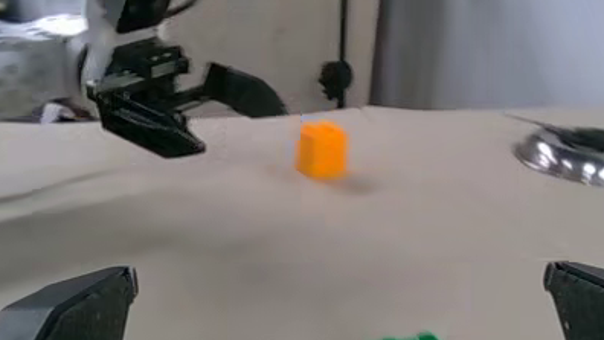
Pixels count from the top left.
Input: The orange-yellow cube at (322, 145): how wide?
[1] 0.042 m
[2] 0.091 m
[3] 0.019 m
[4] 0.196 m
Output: [1] 0.042 m
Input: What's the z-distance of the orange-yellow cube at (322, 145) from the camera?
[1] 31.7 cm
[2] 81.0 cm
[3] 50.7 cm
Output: [3] 50.7 cm
